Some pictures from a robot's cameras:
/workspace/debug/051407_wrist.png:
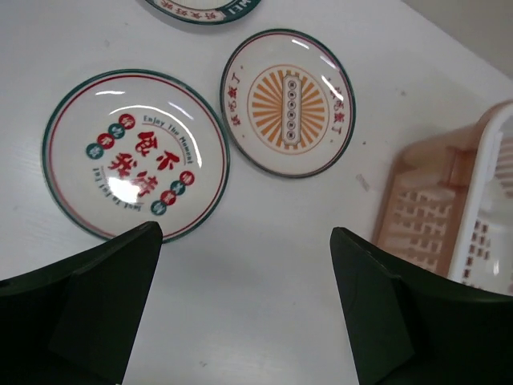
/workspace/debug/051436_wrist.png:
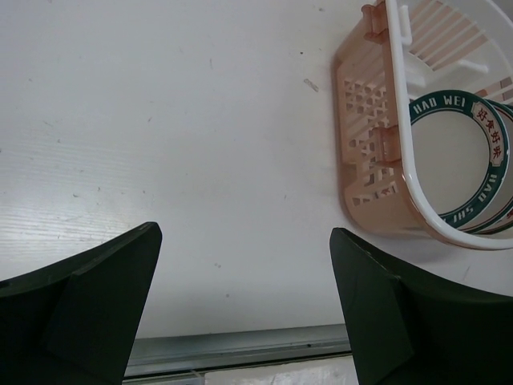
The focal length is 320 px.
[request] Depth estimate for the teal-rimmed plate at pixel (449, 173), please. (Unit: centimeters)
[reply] I'd say 41.4 cm.
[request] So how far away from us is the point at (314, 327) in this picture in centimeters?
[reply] 44.2 cm.
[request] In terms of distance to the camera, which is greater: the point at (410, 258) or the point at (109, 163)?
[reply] The point at (410, 258) is further.
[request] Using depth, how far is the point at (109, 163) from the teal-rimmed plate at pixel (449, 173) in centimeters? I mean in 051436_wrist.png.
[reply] My estimate is 43.6 cm.
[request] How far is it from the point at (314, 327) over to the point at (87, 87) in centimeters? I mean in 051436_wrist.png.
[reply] roughly 43.7 cm
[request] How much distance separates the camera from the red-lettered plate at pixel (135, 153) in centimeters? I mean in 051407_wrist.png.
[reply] Close to 36.3 cm.
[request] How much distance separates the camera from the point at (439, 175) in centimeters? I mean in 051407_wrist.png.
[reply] Depth: 35.8 cm.
